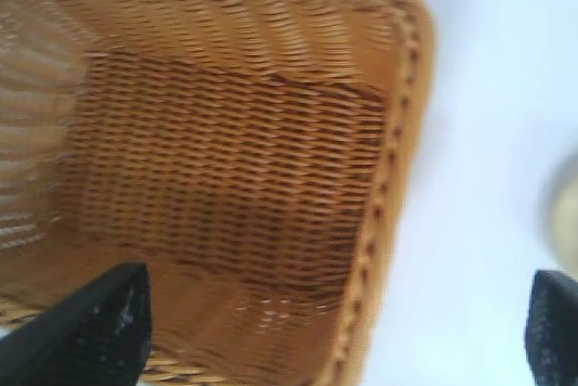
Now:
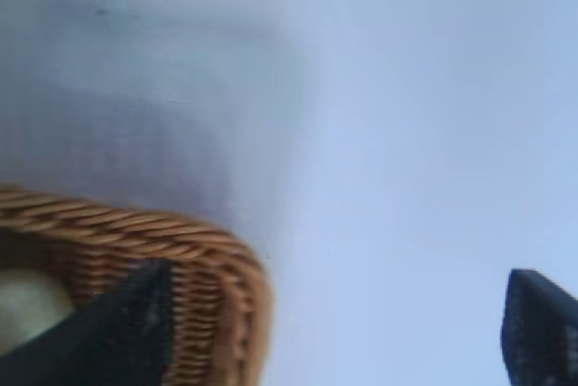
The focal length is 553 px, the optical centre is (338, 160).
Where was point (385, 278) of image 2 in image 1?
[555, 106]
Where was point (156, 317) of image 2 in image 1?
on the gripper
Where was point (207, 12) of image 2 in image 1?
out of view
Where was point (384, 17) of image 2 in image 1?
out of view
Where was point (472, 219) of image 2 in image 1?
out of view
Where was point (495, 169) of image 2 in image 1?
out of view
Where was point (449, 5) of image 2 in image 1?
out of view
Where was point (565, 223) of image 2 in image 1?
out of view
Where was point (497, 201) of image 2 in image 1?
out of view
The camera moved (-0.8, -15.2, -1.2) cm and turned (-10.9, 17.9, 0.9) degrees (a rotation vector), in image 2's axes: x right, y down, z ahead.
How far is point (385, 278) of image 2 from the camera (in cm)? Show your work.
Same point in image 1: (555, 106)
Lens distortion: small
With the camera's turn undone = (555, 106) rotated by (10.9, -17.9, -0.9) degrees = (374, 1)
Shift in y = 1 - 278 = -277 px
Pixels from centre = 1 - 160 = -159 px
Depth = (focal length · move down - pixels from centre · move ahead) / shift = (553 · (-15.2) - (-159) · (-1.2)) / (-277) = (-8405.6 - 190.8) / (-277) = -8596.4 / (-277) = 31.0 cm
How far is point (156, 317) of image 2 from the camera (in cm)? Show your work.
Same point in image 1: it moves with the camera, so can't triangulate
Estimated depth ≈ 10.9 cm
